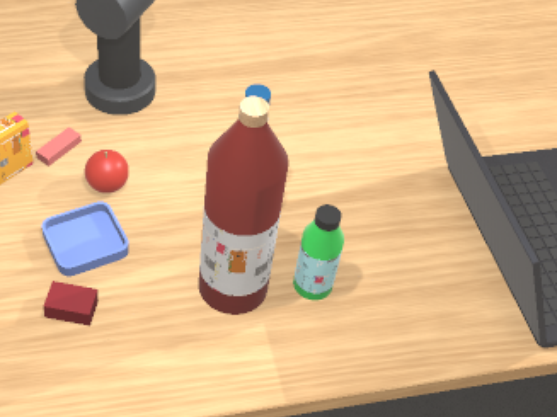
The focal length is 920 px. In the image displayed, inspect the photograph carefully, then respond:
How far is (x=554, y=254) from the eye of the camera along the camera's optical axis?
49.09 inches

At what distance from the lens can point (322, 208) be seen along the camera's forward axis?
42.85 inches

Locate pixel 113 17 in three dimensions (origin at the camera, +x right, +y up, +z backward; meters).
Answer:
(-0.221, 0.256, -1.216)

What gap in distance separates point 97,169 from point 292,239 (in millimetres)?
274

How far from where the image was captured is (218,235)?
1.04 meters

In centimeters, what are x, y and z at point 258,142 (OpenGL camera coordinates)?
(-2.1, 6.9, -95.1)

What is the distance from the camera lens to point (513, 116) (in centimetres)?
143.7

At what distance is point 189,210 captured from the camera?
1.25 meters

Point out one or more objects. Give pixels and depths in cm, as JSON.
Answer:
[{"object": "box", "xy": [0, 150], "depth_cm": 119.6}, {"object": "bottle", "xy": [242, 211], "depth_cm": 99.6}]

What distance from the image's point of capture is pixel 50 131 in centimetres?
131.3

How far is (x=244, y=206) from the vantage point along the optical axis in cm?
98.9

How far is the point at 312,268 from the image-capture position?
1124 mm
